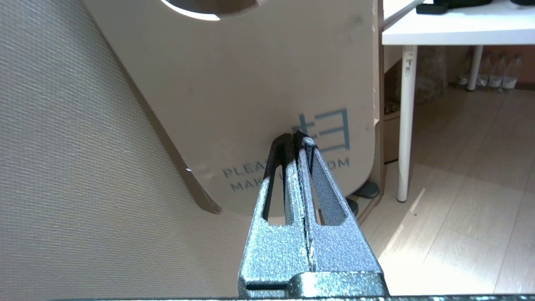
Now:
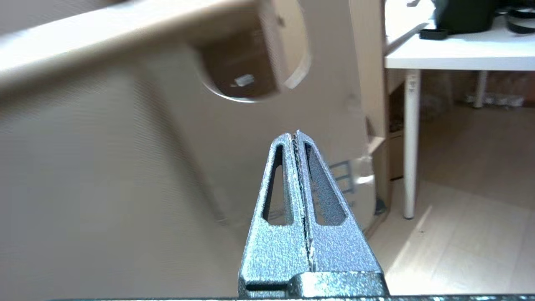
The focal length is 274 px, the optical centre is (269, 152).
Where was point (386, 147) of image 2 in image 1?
[380, 130]
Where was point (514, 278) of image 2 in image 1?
[506, 259]
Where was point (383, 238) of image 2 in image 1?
[376, 222]
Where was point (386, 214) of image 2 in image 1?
[379, 198]
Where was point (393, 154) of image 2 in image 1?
[387, 137]
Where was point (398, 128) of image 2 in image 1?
[392, 109]
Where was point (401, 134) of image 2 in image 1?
[396, 115]
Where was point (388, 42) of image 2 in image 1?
[384, 17]
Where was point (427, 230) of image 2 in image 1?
[421, 213]
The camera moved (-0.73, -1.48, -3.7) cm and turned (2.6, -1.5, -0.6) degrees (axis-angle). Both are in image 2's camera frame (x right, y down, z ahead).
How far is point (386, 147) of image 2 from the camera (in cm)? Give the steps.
Same point in image 1: (380, 130)
Lens distortion: small
Without the rotation = (380, 130) rotated by (-2.6, 1.5, 0.6) degrees = (388, 144)
Shift in y = 144 - 147 = -3 px, too small to triangulate
Estimated depth ≈ 104.3 cm
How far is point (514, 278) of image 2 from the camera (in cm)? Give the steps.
Same point in image 1: (506, 259)
Lens distortion: small
Without the rotation = (506, 259) rotated by (-2.6, 1.5, 0.6) degrees = (522, 279)
Shift in x = 522 - 514 = 8 px, too small to triangulate
Estimated depth ≈ 92.2 cm
